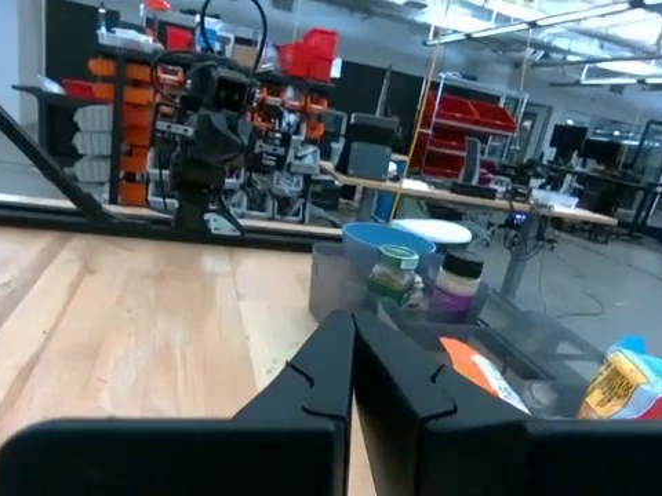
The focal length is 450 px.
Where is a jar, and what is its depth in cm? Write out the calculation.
Position in the image: (390, 280)
Edges: (374, 266), (414, 280)
Size in pixels = √((414 - 374)² + (280 - 266)²) = 42 px
Real size ≈ 4.7 cm
Depth = focal length × real size / size in pixels = 450 × 4.7 / 42 = 50.4 cm
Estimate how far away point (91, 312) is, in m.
0.41
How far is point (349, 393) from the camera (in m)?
0.07
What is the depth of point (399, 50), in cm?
463.1
